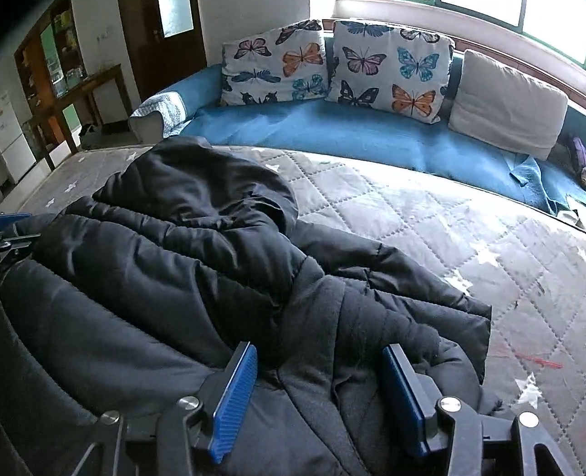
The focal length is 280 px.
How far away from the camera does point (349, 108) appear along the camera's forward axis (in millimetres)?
1098

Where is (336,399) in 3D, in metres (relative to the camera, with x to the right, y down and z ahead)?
(0.017, 0.067, 0.102)

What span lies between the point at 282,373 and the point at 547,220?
1.060 ft

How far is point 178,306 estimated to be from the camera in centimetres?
13.9

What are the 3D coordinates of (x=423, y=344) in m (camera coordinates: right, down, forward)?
(0.059, 0.048, 0.112)

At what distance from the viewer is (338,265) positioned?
0.548 ft

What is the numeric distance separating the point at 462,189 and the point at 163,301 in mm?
280

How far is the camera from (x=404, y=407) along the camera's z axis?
73 mm

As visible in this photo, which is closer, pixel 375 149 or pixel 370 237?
pixel 370 237

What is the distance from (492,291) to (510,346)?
0.045m

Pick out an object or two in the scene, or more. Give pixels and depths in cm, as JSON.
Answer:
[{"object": "blue sofa", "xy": [362, 134], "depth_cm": 91.4}]

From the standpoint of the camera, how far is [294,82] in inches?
46.00

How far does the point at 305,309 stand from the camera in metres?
0.128

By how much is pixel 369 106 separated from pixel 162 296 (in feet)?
3.972

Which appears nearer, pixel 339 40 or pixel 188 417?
pixel 188 417

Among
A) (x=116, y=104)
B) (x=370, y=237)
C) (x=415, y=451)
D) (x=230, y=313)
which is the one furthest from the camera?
(x=116, y=104)

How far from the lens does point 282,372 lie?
0.381 ft

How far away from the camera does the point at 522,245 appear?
0.649 ft
